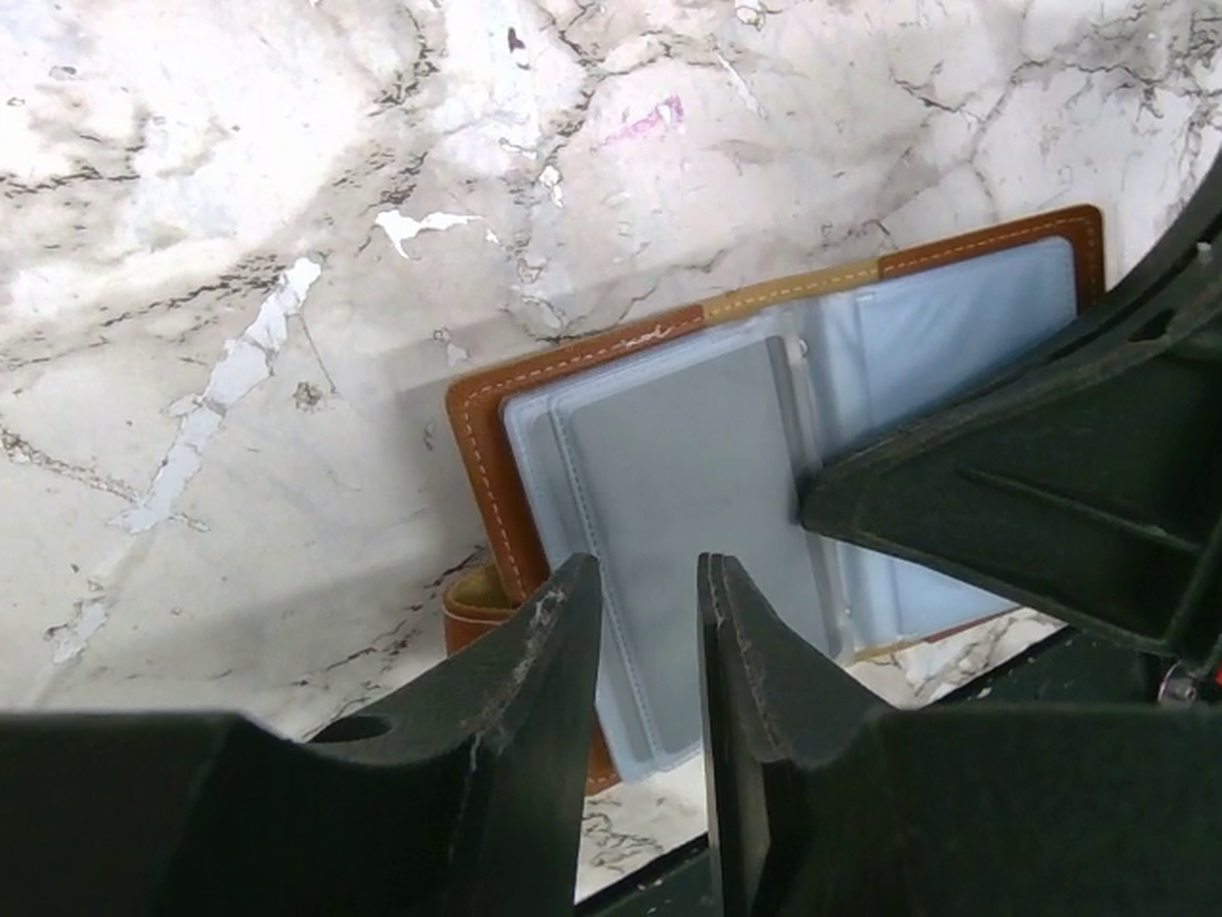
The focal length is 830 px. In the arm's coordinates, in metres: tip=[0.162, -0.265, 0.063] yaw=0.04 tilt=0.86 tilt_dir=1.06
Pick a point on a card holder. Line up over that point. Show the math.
Card holder: pixel (671, 444)
Going straight down, the gripper lands at: (594, 542)
Error right in the picture ≈ 0.017 m
Error up in the picture ≈ 0.019 m
Picture right, in the arm's axes = (cos(yaw), sin(yaw)) = (cos(0.04), sin(0.04)) = (0.999, 0.040)
Picture up, in the arm's axes = (-sin(yaw), cos(yaw)) = (-0.040, 0.999)
Move = error right × picture right + error up × picture up = 0.017 × (0.999, 0.040) + 0.019 × (-0.040, 0.999) = (0.016, 0.020) m
Target = tip + move = (0.162, -0.265) + (0.016, 0.020) = (0.178, -0.245) m
Distance to move = √(0.016² + 0.020²) = 0.026 m
Lined up to begin with (within 0.02 m)? 0.026 ≥ 0.02, so no
